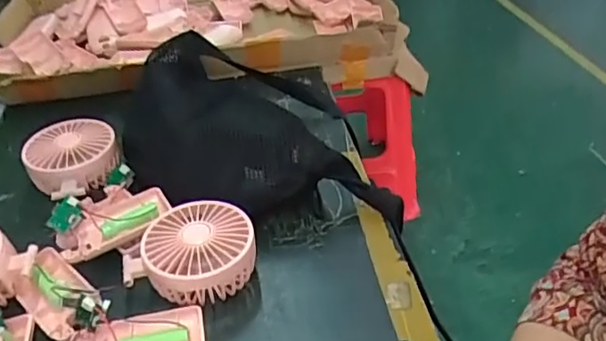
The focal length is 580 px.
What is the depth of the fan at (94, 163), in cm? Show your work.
Endpoints: (66, 119), (129, 254)
Real span ~ 13.7 cm
Apparent span = sqrt((129 - 66)**2 + (254 - 119)**2) = 149 px
Depth = focal length * real span / apparent span = 580 * 13.7 / 149 = 53.3 cm
